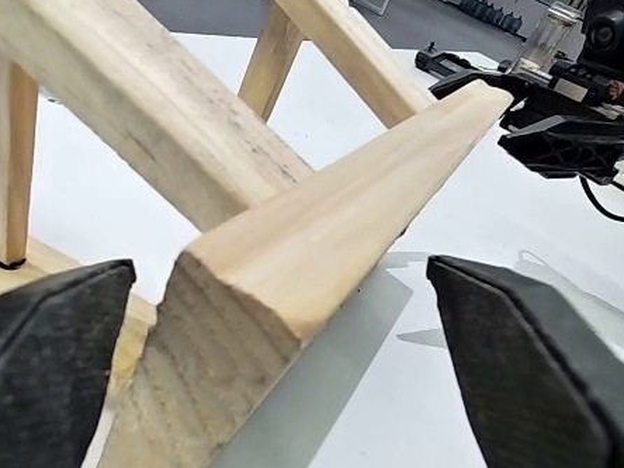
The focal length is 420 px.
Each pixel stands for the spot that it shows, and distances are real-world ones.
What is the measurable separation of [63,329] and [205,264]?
0.091ft

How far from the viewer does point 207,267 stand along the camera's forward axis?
71 mm

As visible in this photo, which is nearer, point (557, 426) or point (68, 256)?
point (557, 426)

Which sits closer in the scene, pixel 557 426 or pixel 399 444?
pixel 557 426

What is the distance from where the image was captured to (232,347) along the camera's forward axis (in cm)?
7.4

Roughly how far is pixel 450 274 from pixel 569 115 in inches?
11.49

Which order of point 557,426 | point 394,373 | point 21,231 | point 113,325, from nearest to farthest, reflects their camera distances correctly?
1. point 557,426
2. point 113,325
3. point 21,231
4. point 394,373

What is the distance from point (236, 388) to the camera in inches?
3.06

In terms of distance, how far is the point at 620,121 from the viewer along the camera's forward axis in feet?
1.02

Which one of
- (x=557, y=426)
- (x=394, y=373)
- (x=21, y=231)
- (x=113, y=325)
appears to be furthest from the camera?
(x=394, y=373)

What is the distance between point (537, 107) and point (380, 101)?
157mm

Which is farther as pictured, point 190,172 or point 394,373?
point 394,373

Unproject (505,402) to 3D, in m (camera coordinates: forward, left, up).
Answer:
(0.068, -0.032, -0.028)

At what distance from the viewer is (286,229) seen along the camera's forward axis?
87mm

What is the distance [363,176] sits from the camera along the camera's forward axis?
0.13 meters

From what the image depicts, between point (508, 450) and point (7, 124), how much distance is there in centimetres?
17.5

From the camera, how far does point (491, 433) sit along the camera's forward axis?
0.07 meters

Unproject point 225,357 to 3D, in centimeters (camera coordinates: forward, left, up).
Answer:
(7.6, 1.6, -2.2)

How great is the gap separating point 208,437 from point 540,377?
0.07 m

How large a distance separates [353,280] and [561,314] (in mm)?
34

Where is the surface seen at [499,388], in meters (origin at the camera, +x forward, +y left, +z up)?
(0.071, -0.032, -0.026)

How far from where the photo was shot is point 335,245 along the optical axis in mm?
87

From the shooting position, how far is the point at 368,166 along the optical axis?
0.442 ft
